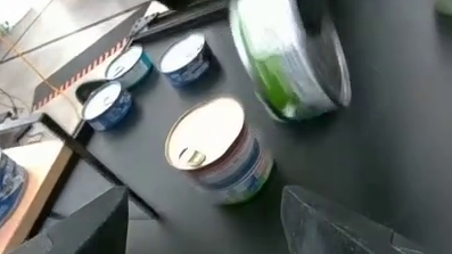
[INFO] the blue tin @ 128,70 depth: 0.642 m.
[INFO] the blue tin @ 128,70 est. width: 0.075 m.
